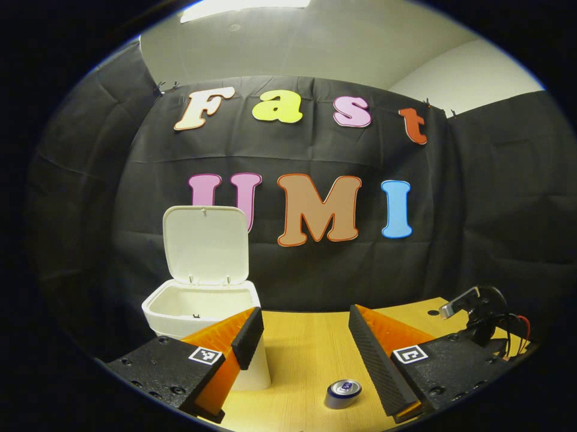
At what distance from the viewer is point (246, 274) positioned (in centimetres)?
39.7

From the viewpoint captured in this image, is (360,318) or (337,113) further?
(337,113)

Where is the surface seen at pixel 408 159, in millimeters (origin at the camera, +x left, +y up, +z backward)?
(-543, 299, -713)

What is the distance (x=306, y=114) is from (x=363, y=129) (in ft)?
0.887

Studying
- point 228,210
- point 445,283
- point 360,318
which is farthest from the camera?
point 445,283

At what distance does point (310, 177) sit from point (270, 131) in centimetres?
28.9

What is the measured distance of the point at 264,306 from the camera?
28.60 inches

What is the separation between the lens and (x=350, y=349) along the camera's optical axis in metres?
0.383

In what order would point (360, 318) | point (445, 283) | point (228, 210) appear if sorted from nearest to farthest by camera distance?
point (360, 318) < point (228, 210) < point (445, 283)

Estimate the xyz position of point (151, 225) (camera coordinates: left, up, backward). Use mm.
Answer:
(618, -47, -689)

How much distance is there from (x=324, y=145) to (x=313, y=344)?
832 millimetres

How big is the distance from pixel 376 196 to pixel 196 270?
719 mm

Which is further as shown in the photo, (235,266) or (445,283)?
(445,283)

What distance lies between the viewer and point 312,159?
741 millimetres

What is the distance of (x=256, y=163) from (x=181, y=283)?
566 mm

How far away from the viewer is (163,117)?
71.3cm

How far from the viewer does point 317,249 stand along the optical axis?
736 mm

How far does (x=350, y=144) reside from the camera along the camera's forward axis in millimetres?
739

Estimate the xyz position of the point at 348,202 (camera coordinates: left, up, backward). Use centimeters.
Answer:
(-24.0, 6.2, -73.6)

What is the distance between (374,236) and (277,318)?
53.4 cm

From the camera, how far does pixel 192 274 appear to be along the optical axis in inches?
14.32

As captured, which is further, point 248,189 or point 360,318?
point 248,189

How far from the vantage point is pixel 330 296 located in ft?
2.410
